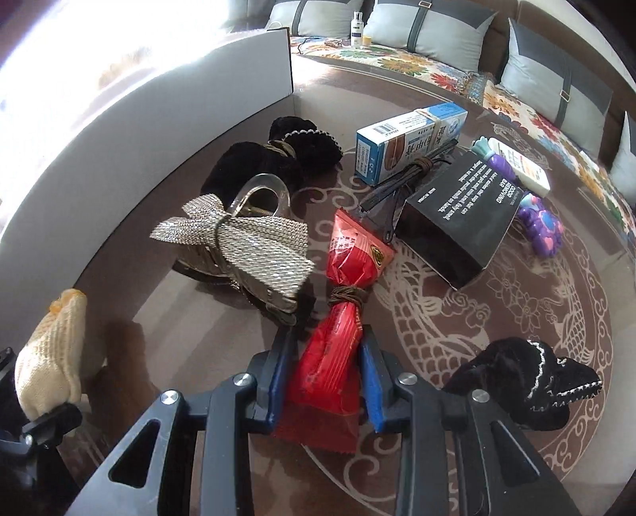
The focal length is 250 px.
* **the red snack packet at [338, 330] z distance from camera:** 11 centimeters
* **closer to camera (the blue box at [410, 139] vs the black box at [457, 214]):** The black box
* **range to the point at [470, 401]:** 7 centimeters
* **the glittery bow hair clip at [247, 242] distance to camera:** 10 centimeters
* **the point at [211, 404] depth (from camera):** 7 centimeters
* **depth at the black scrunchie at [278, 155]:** 15 centimeters
